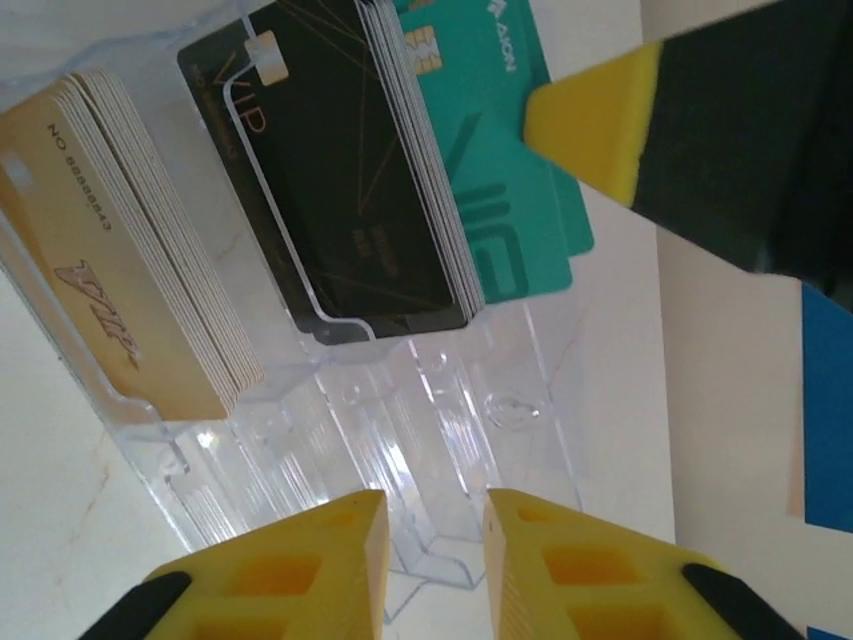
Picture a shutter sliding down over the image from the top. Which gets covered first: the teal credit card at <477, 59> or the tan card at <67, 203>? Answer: the teal credit card
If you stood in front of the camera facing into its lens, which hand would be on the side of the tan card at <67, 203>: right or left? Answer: right
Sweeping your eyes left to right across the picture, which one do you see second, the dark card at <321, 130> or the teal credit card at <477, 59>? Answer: the teal credit card
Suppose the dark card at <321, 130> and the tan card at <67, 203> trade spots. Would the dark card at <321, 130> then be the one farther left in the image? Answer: yes
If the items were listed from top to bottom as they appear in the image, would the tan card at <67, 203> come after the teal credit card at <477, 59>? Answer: yes
